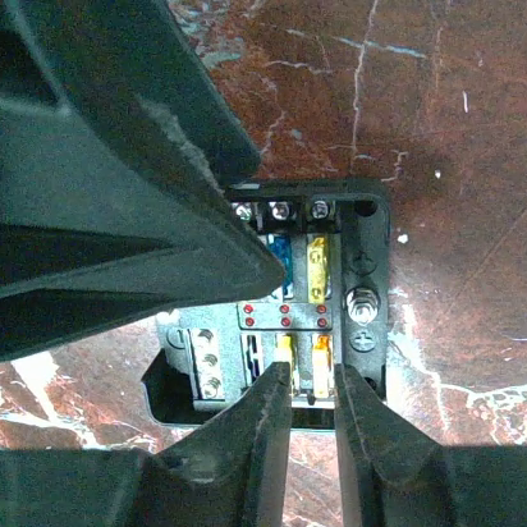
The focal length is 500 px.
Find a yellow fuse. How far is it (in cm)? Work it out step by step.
Location: (316, 252)
Edge pixels: (317, 237), (317, 303)
Size in the image = 303 − 237 = 66 px
Real size ≈ 2.1 cm
Distance from the camera = focal length × real size ÷ size in the image = 500 × 2.1 ÷ 66 = 15.9 cm
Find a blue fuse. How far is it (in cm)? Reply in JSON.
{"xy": [282, 243], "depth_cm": 15.8}
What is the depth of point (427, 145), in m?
0.165
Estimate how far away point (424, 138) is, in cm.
16.4
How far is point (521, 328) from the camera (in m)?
0.188
